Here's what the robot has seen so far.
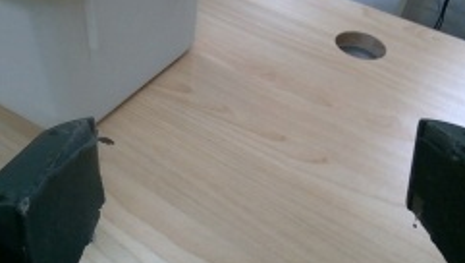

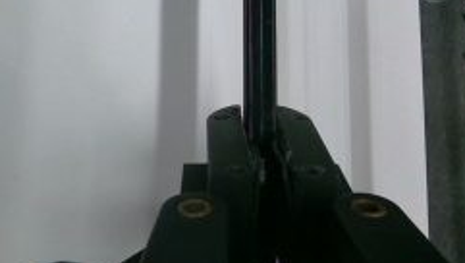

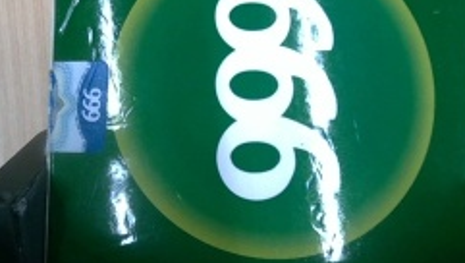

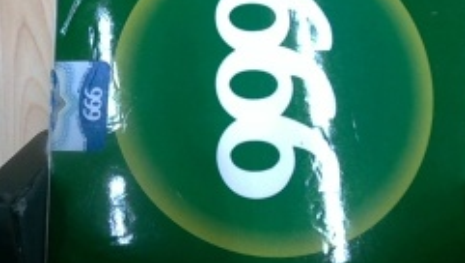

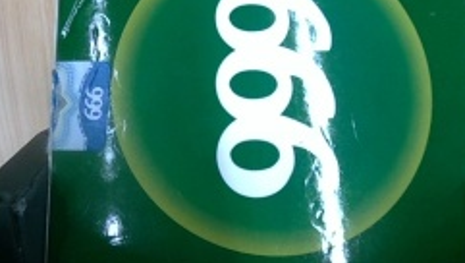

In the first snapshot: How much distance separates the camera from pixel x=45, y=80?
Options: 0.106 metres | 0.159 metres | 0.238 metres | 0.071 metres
0.238 metres
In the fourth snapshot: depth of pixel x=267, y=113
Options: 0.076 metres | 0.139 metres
0.076 metres
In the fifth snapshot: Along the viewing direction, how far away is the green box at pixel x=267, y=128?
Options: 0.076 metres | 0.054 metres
0.076 metres
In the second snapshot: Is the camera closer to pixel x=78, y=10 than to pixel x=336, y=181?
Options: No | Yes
No
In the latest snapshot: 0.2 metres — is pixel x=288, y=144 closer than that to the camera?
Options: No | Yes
Yes
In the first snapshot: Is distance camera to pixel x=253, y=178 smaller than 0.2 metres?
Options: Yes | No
No
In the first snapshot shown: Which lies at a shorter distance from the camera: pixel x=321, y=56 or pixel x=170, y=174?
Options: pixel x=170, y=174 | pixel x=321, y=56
pixel x=170, y=174
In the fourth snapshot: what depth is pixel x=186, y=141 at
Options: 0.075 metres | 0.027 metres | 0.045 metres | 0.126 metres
0.075 metres
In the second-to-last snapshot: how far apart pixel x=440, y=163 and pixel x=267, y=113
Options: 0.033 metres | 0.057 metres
0.033 metres
